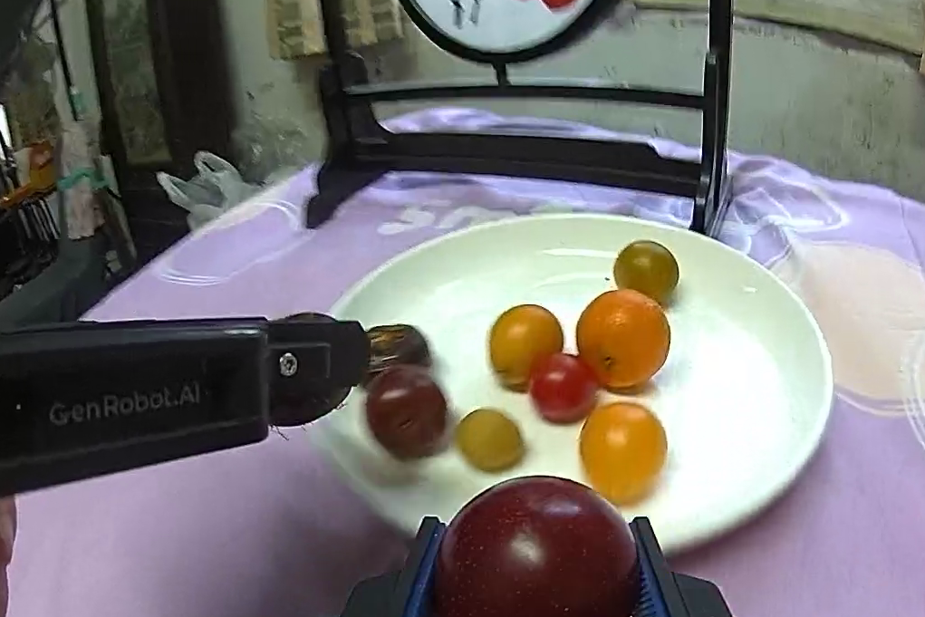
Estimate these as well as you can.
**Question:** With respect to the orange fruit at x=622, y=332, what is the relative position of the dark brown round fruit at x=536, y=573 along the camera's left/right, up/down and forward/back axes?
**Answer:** left: 3.8 cm, down: 5.7 cm and back: 15.8 cm

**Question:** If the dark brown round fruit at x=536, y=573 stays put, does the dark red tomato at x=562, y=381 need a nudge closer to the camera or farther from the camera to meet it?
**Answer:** closer

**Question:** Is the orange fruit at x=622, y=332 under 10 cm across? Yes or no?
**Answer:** yes

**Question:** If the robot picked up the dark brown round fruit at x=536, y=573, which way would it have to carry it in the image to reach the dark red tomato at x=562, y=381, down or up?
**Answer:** up

